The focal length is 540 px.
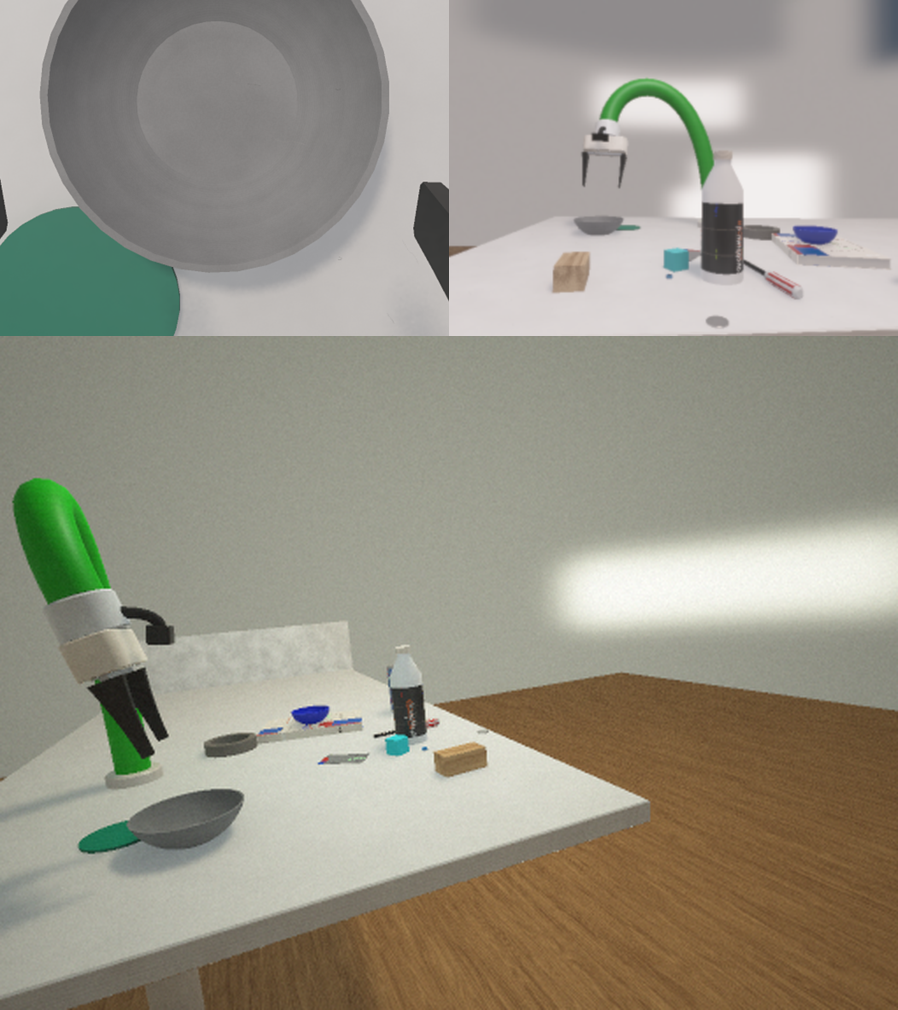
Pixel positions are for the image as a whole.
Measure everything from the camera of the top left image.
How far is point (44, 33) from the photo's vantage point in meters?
0.245

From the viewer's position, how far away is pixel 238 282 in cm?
25.9

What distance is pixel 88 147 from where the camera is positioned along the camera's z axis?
0.743ft

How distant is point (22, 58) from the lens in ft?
0.808

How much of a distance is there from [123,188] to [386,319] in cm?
14.1

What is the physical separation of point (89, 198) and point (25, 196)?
0.177ft

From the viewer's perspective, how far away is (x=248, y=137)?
246mm

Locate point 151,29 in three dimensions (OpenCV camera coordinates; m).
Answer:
(-0.032, -0.060, 0.235)

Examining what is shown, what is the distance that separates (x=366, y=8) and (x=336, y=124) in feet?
0.188

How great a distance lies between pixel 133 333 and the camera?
258mm

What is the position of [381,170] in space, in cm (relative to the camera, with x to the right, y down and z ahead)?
(7.4, 0.1, 25.2)

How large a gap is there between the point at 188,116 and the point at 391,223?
10.9 cm

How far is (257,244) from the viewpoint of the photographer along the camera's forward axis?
0.737 feet

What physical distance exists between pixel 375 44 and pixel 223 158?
8.4cm

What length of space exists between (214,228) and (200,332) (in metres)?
0.061

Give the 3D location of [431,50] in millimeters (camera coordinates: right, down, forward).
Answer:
(95, -54, 245)

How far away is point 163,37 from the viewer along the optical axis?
24.0cm

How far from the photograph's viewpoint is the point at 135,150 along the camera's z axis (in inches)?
9.53
